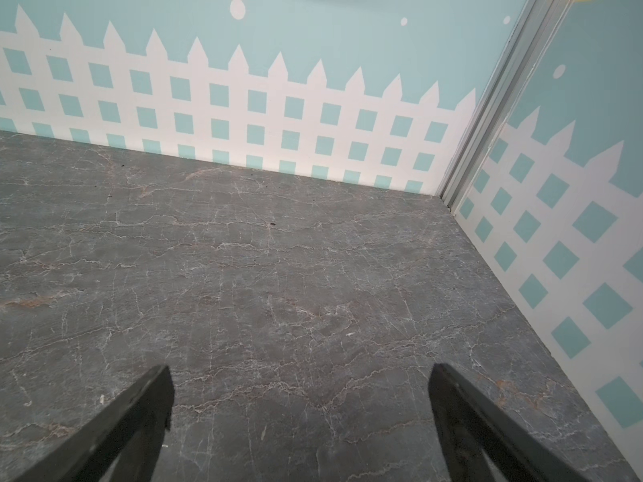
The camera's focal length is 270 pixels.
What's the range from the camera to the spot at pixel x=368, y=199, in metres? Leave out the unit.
0.435
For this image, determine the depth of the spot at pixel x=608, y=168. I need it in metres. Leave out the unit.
0.289
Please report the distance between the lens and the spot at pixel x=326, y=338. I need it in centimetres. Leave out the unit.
23.6
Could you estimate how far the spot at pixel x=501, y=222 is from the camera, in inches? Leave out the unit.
16.2
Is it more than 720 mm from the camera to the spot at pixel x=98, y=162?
nope
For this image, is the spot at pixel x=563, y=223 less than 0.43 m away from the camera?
yep
